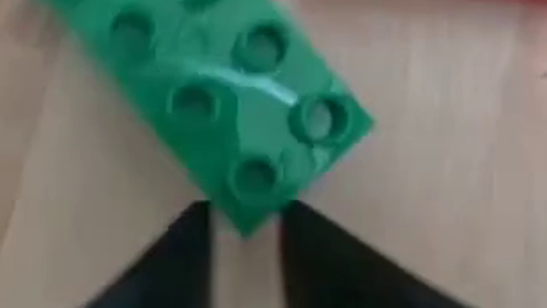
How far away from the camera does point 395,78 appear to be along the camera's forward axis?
5.07 inches

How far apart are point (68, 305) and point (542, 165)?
10.6 cm

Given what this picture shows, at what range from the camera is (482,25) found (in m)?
0.133

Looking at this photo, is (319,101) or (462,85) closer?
(319,101)

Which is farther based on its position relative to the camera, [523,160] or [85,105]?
[523,160]

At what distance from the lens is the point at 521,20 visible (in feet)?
0.443

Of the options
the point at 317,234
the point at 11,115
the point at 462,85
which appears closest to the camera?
the point at 317,234

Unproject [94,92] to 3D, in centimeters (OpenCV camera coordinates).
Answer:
(-3.7, -1.3, 11.5)

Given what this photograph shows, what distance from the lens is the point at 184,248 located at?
83 millimetres

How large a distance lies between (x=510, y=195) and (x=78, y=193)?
9.3 centimetres

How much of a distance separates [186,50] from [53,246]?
4.9 cm

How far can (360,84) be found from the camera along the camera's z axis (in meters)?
0.127

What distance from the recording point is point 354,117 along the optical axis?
0.104 meters

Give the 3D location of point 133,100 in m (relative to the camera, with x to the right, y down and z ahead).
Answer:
(-0.025, -0.009, 0.098)

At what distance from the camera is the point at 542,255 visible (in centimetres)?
13.5

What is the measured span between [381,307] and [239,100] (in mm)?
45

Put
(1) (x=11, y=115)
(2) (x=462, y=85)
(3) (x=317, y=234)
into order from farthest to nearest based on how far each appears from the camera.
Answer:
(2) (x=462, y=85) → (1) (x=11, y=115) → (3) (x=317, y=234)

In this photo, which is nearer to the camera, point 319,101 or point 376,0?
point 319,101

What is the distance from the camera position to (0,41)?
0.364 ft

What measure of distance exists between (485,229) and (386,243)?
2.2 cm

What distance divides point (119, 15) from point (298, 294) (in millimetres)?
55

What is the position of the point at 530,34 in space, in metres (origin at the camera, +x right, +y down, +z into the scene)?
(0.056, -0.027, 0.136)

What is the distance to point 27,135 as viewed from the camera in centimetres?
11.2
